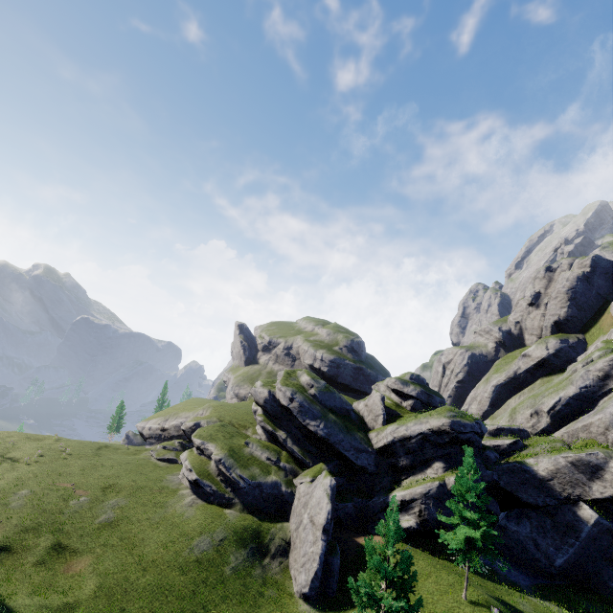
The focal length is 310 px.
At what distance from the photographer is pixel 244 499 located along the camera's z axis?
32656 mm

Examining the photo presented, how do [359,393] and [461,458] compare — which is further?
[359,393]

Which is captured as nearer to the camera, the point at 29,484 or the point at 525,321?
the point at 29,484

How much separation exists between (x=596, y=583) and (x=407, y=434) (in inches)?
797

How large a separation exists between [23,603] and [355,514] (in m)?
27.5

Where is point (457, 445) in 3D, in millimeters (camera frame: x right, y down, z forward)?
(15304, 14138, 31094)

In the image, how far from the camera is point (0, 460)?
33.8 m

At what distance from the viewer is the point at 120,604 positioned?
21.0m

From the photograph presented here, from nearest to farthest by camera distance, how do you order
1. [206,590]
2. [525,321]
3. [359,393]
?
[206,590]
[359,393]
[525,321]

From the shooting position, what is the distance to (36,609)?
18.4 meters

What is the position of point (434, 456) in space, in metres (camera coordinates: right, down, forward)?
(13.27, 15.56, 31.81)

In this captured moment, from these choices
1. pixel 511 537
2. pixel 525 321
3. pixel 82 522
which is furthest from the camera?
pixel 525 321

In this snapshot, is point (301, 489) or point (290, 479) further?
point (290, 479)

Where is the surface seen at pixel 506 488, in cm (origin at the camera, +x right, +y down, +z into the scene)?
(2064, 1885, 3167)

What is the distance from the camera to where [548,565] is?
28.4 meters

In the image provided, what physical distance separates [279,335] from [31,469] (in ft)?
164

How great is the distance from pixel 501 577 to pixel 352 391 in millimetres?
36879

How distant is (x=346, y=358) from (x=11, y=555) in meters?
51.8

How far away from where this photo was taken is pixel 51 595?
65.6 feet

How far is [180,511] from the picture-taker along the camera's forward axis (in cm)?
3042

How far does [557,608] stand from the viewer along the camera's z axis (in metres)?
24.4

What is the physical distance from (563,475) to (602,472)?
3.06 metres

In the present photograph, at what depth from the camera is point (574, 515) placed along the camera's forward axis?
28859 millimetres
